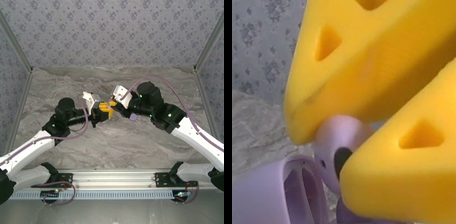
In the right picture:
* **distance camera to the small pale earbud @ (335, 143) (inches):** 2.9
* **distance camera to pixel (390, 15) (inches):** 2.8
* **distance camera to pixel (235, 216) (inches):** 2.9
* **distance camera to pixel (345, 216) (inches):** 3.0
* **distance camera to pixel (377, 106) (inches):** 3.4
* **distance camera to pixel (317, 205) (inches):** 3.4
